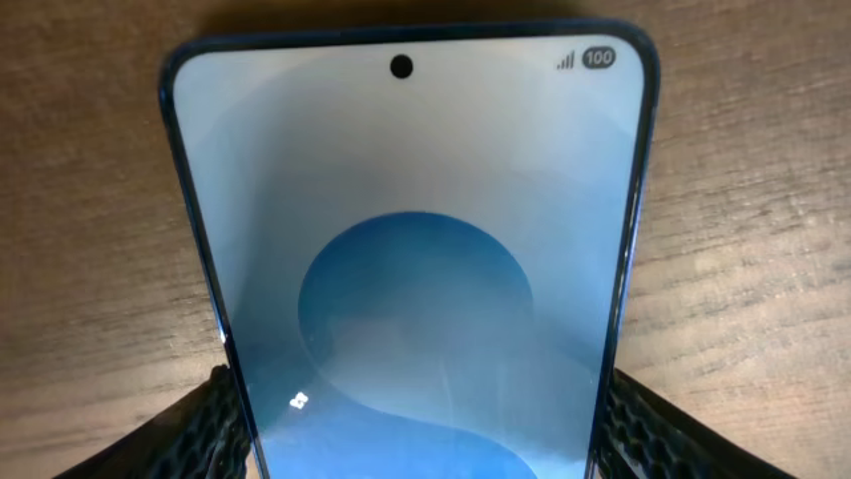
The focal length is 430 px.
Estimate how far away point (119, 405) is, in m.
0.099
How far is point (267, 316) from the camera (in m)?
0.078
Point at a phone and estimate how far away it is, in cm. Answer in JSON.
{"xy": [412, 160], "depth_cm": 6.8}
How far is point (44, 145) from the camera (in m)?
0.076
